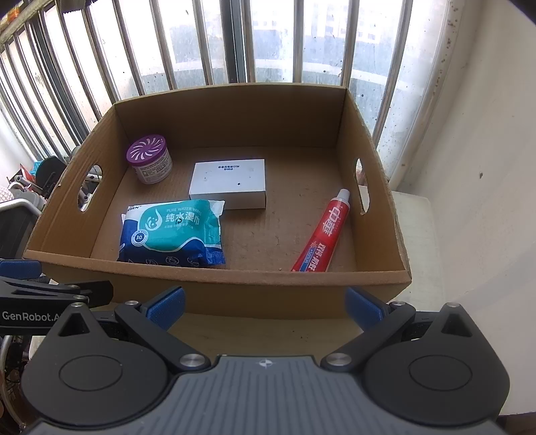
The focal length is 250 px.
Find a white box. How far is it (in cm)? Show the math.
Position in the image: (229, 182)
Endpoints: (190, 186), (265, 183)
Span in pixels = sqrt((265 - 190)^2 + (186 - 183)^2) = 75 px
Actual span: about 9.2 cm
Distance from the camera = focal length * actual span / span in pixels = 250 * 9.2 / 75 = 30.7 cm
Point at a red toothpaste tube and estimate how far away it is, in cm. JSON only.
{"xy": [325, 234], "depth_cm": 26.7}
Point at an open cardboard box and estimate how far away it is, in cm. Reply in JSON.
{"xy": [214, 291], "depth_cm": 17.6}
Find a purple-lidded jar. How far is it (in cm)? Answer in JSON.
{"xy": [150, 163], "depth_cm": 31.9}
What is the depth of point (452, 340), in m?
0.054
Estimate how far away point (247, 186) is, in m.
0.290
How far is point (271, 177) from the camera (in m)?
0.345
